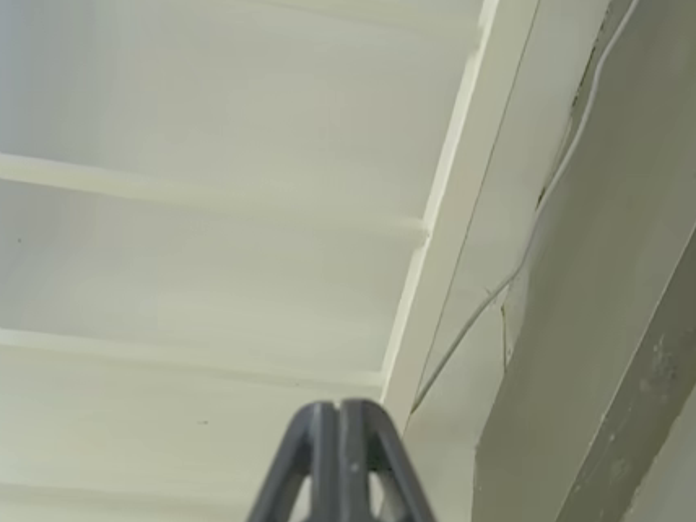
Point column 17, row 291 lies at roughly 1002 millimetres from the camera.
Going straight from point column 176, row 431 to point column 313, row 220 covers 379 millimetres.
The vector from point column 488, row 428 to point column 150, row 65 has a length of 616 millimetres.
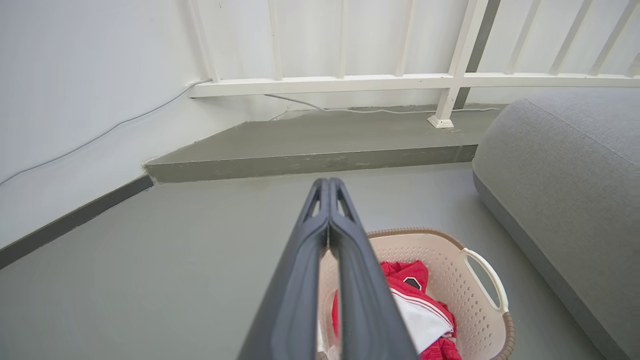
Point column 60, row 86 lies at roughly 495 millimetres from the camera.
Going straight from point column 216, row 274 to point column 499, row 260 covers 645 millimetres.
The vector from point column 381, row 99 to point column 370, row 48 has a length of 212 millimetres.
